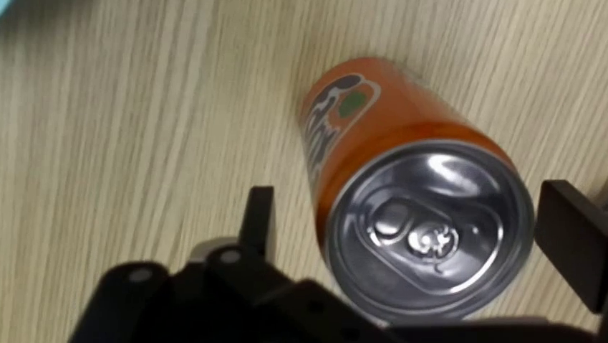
pixel [321, 166] observed depth (cm) = 15.4
pixel [548, 222] / pixel [96, 115] distance (cm) = 17.9
excess range of pixel [96, 115] relative to pixel [369, 129] (cm) = 7.6
pixel [449, 123] vs pixel [552, 163] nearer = pixel [449, 123]
pixel [422, 154] camera depth (cm) = 13.5
